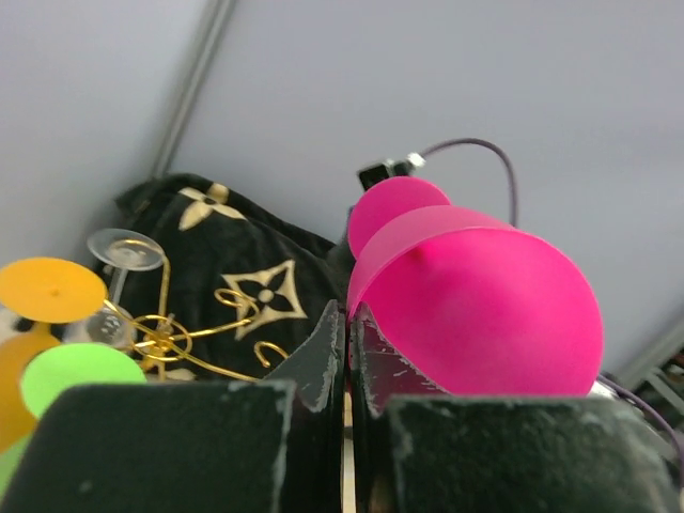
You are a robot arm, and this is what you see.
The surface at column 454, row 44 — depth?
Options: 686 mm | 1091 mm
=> 686 mm
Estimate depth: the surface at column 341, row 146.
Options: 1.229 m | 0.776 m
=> 0.776 m
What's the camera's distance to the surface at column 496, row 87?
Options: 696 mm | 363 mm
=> 696 mm
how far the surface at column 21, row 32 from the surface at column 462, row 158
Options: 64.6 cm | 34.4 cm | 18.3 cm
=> 64.6 cm
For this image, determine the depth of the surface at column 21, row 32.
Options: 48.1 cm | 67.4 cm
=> 48.1 cm
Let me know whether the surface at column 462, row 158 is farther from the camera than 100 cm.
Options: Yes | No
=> No
